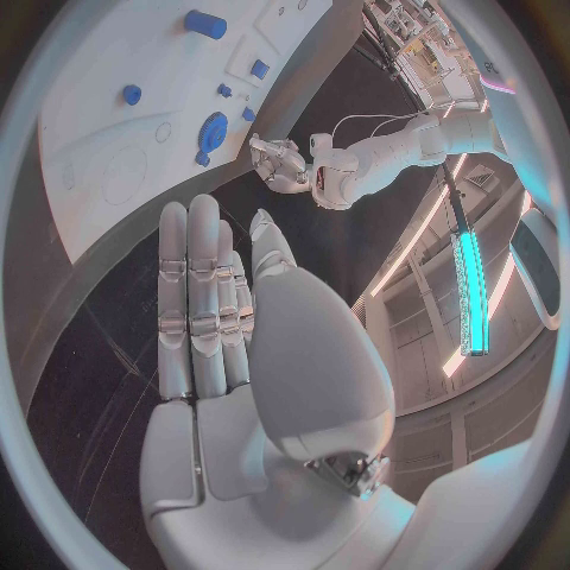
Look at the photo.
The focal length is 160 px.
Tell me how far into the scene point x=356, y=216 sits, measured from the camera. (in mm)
In camera coordinates, point x=356, y=216 has a depth of 1046 millimeters.
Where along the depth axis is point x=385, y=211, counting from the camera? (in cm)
Relative to the camera, point x=385, y=211 sits at a depth of 101.1 centimeters.
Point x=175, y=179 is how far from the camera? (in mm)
The depth of point x=175, y=179 is 210 millimeters.
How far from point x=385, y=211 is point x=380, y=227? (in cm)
Point x=380, y=227 and point x=385, y=211 sit about 10.4 centimeters from each other.
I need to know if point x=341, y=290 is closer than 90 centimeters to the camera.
nope
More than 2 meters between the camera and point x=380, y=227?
nope
